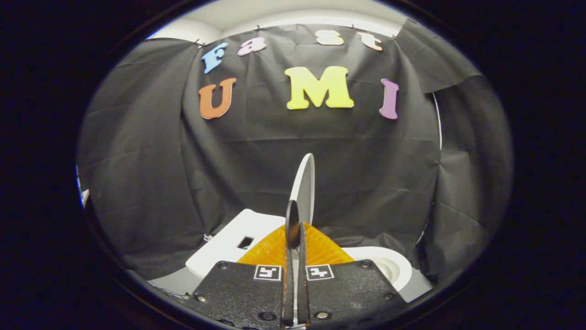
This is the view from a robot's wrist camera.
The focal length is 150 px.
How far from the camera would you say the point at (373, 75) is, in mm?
Looks like 662 millimetres.
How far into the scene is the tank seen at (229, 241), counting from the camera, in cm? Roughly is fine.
Depth: 34 centimetres.
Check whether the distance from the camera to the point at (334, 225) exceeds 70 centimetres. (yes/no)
yes
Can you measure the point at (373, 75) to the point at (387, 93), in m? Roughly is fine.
~0.16 metres
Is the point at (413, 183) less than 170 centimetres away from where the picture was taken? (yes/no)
yes
